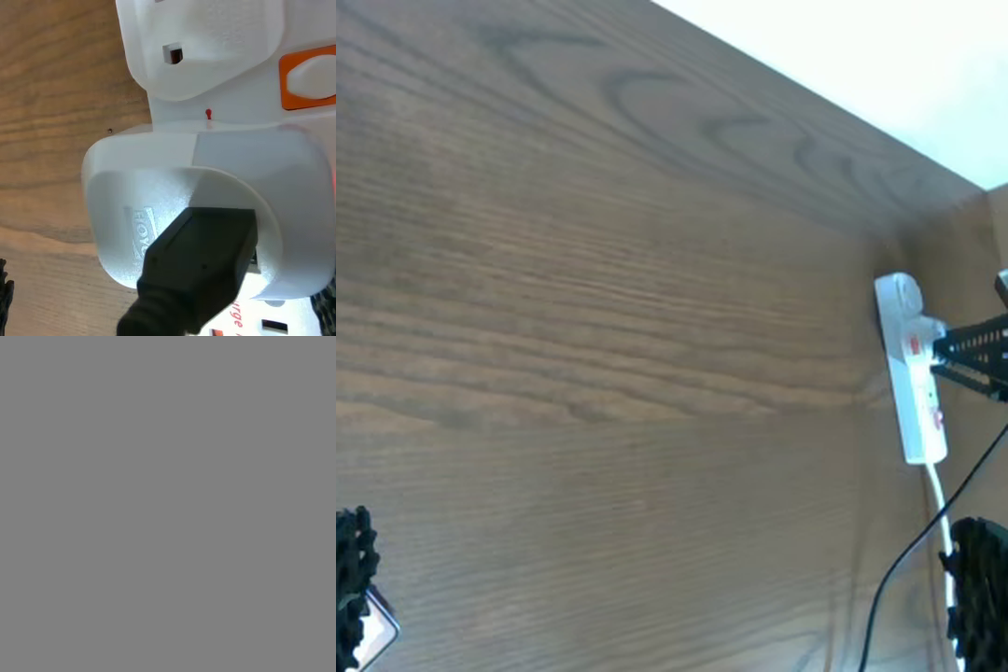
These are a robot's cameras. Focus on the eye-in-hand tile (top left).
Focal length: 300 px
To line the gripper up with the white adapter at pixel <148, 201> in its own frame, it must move 0.032 meters up.
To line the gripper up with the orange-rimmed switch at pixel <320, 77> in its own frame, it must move 0.059 meters up.
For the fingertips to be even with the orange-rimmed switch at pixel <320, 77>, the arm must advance 0.013 meters.
